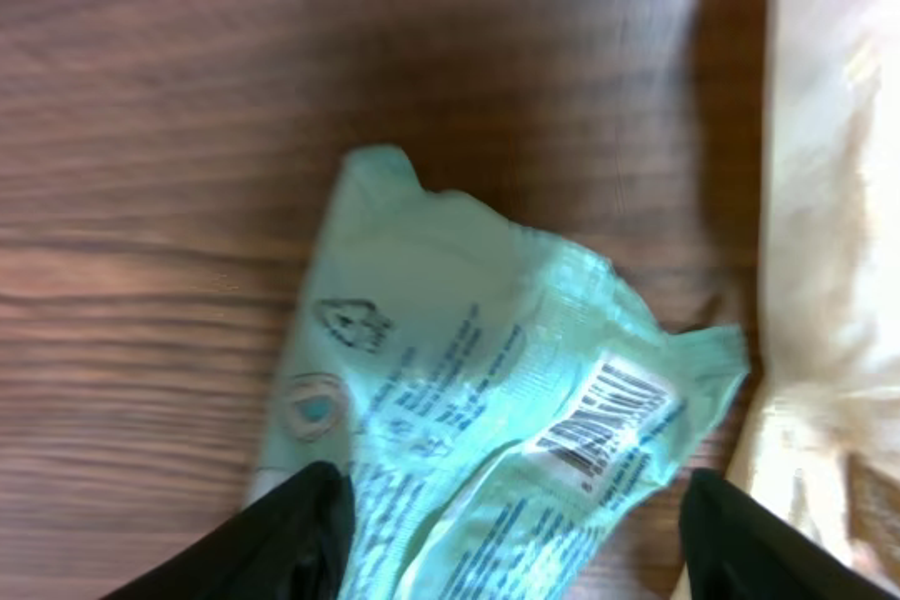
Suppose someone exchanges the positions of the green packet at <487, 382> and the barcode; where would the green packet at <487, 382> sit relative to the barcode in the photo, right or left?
Right.
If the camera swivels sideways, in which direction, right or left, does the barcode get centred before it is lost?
Right.
